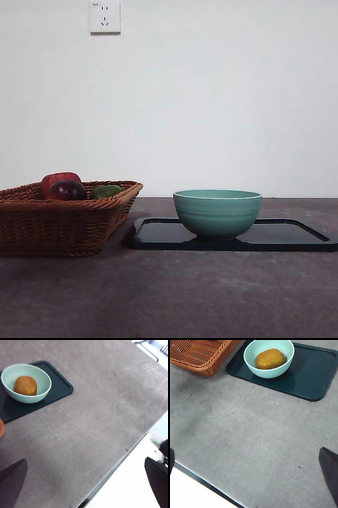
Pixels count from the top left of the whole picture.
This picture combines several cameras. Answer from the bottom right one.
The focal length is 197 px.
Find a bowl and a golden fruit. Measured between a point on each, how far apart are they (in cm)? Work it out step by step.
Bowl: at (252, 359), depth ≈ 49.6 cm
Golden fruit: at (269, 359), depth ≈ 46.7 cm
Offset in the image plane ≈ 4.2 cm
Depth offset = 49.6 - 46.7 = 2.9 cm
Distance = sqrt(offset in the image plane^2 + depth offset^2) = sqrt(4.2^2 + 2.9^2) = 5.1 cm
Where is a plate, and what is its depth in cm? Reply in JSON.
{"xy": [317, 368], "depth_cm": 48.2}
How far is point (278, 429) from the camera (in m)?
0.415
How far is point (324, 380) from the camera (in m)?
0.457
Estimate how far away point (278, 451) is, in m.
0.390
